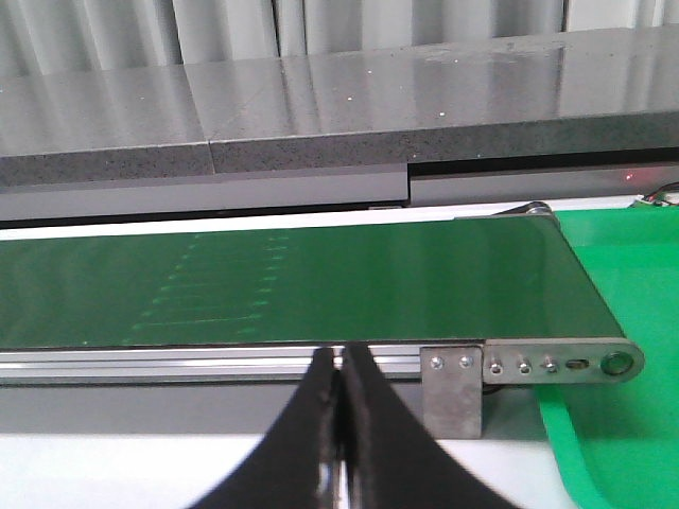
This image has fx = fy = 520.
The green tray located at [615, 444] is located 25.6 cm from the end effector's fingertips.
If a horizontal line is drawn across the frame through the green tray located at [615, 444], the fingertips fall above it.
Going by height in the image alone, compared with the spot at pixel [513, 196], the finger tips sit lower.
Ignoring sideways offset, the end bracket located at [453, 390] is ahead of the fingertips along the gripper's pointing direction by 15.4 cm.
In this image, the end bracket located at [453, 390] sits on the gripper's right.
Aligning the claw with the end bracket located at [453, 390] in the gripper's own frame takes 6.3 cm right and 11.4 cm down.
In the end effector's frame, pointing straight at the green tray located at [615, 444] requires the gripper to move down.
